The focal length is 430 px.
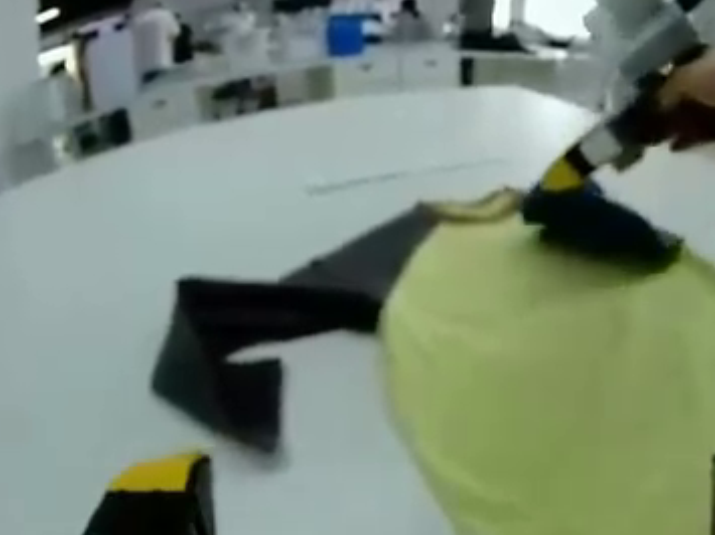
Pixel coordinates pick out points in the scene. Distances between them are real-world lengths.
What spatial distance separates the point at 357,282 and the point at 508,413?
17.4 centimetres

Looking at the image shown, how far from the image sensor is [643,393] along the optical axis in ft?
0.745

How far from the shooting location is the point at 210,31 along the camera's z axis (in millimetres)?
5647

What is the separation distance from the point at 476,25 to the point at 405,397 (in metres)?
4.887

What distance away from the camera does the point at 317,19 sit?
2229 millimetres

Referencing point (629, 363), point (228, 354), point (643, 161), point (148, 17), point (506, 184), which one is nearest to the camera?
point (629, 363)

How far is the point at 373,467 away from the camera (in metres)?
0.222

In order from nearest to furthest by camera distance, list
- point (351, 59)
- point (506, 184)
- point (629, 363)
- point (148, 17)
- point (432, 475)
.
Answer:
point (432, 475), point (629, 363), point (506, 184), point (351, 59), point (148, 17)

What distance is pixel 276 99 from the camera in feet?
15.500

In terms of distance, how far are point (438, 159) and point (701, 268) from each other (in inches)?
15.92

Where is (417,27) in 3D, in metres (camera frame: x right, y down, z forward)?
(0.534, -2.661, 4.186)

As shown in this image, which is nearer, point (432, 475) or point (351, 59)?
point (432, 475)

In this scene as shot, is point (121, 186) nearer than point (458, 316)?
No

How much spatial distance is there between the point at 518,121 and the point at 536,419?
742 mm

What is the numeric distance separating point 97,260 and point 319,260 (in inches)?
12.02

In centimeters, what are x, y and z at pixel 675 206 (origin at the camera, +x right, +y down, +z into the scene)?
(41.9, -8.8, 45.4)

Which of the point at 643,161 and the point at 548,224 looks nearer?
the point at 548,224

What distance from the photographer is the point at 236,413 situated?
259 mm

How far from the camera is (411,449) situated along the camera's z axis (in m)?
0.228

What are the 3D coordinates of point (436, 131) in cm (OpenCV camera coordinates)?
(13.8, -25.3, 75.8)

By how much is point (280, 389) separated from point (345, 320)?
76 millimetres

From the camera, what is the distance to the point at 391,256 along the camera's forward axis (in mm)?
398

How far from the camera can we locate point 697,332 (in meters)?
0.261
